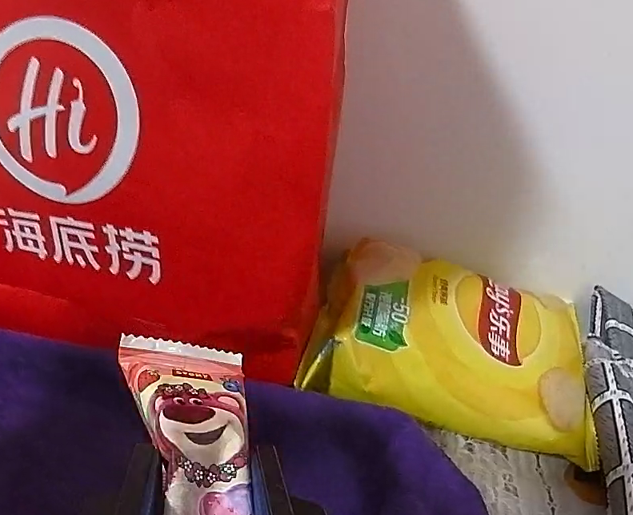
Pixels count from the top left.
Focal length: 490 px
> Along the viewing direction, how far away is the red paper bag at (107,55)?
The distance from the camera to the red paper bag at (107,55) comes out to 0.158 metres.
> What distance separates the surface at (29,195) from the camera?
From the viewpoint of this photo, the surface at (29,195) is 0.199 metres away.
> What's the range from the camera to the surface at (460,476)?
The surface at (460,476) has a depth from the camera of 0.205 metres.
